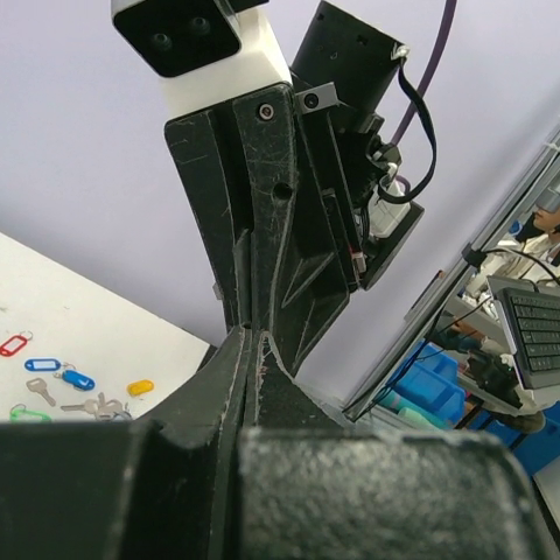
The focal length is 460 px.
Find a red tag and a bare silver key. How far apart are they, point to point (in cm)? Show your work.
Red tag: at (18, 341), depth ≈ 68.1 cm
Bare silver key: at (35, 385), depth ≈ 63.2 cm
Difference in the image plane ≈ 7.5 cm
Depth difference = 68.1 − 63.2 = 4.9 cm
Straight-line distance = √(difference in the image plane² + depth difference²) = √(7.5² + 4.9²) = 9.0 cm
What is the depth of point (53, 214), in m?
0.91
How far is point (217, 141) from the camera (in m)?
0.19
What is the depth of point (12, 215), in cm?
92.0
